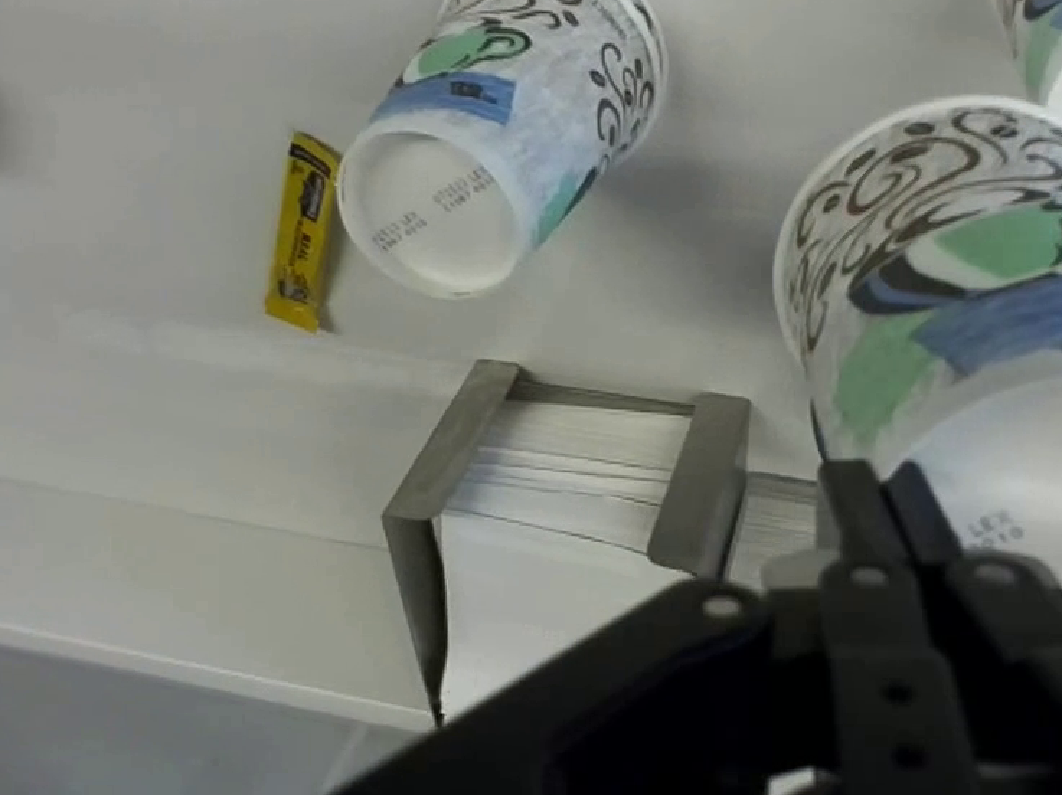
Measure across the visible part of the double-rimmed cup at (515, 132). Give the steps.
Physical size ≈ 6.9 cm
Opposite edges: (407, 63), (592, 182)
Apparent size = √((592 - 407)² + (182 - 63)²) = 220 px
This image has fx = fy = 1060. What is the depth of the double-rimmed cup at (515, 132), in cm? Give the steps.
Depth = focal length × physical size / apparent size = 1060 × 6.9 / 220 = 33.2 cm
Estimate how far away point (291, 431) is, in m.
0.603
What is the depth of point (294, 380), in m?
0.574
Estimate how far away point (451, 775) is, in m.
0.093
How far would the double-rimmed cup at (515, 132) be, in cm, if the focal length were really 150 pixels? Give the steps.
Depth = focal length × physical size / apparent size = 150 × 6.9 / 220 = 4.7 cm
